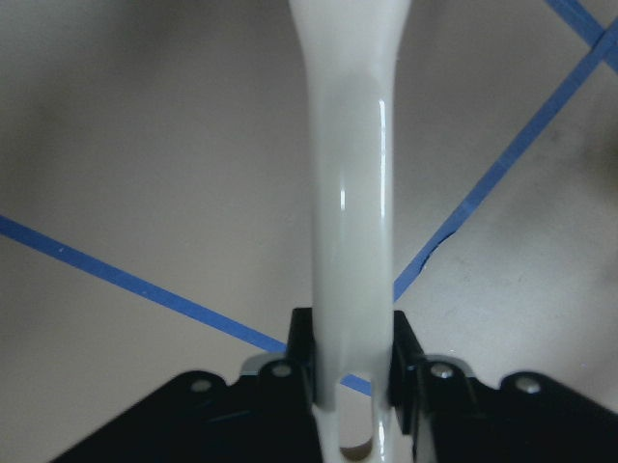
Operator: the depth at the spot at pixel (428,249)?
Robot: 10.3 in.
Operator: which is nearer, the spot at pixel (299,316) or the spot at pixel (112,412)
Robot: The spot at pixel (299,316).
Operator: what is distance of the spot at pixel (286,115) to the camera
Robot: 8.6 in.
